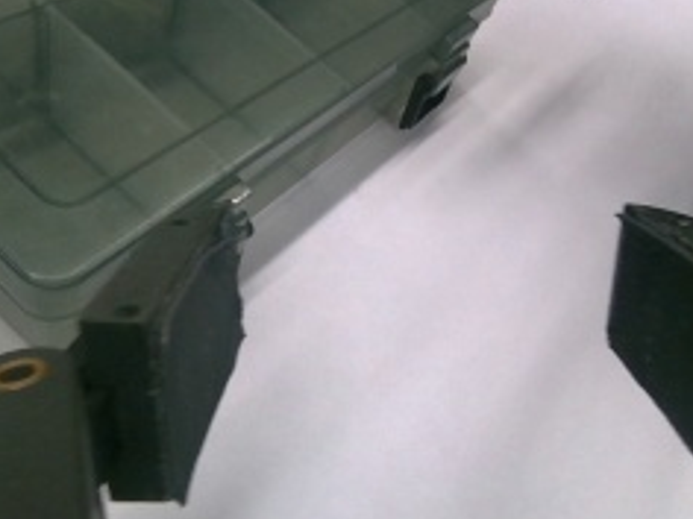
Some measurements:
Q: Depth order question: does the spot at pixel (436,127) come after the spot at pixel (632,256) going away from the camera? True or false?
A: true
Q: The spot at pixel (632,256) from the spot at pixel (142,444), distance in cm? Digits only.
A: 7.4
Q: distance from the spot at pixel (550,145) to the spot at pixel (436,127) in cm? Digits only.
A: 5.4
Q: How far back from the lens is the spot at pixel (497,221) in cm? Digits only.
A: 22.8
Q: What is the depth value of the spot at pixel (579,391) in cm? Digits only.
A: 20.2
